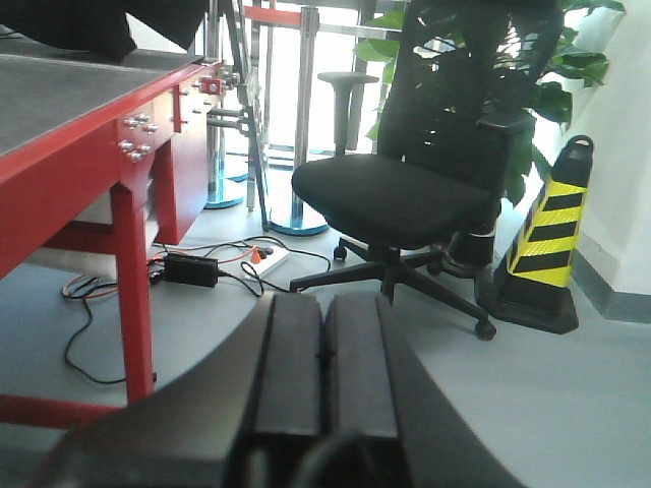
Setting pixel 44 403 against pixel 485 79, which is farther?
pixel 485 79

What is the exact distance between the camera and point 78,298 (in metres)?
1.702

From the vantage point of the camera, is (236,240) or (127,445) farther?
(236,240)

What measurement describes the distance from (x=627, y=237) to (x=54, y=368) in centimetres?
180.3

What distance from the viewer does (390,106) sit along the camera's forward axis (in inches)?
73.57

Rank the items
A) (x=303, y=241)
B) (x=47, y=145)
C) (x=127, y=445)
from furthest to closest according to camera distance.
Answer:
(x=303, y=241), (x=47, y=145), (x=127, y=445)

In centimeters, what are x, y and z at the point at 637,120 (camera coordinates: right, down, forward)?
(106.9, -32.1, 166.4)

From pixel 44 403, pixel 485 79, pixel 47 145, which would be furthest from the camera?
pixel 485 79

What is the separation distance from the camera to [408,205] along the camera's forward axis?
1.324 meters

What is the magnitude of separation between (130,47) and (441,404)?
1.061 m

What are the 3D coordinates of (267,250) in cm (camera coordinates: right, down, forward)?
(-19.2, 13.6, 211.7)

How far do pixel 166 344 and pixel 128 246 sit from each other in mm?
789

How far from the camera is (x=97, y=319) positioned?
1.615 meters

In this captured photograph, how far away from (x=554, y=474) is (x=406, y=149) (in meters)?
1.001

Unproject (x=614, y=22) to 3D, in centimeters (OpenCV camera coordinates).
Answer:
(110.4, -71.3, 184.4)

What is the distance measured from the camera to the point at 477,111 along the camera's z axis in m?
1.532

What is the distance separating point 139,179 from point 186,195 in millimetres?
233

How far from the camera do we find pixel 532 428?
4.105ft

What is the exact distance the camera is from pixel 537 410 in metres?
1.308

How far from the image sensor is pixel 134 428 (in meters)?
0.062

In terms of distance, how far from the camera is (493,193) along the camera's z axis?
4.552ft

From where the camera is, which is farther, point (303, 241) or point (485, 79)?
point (303, 241)

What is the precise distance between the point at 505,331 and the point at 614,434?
423 mm
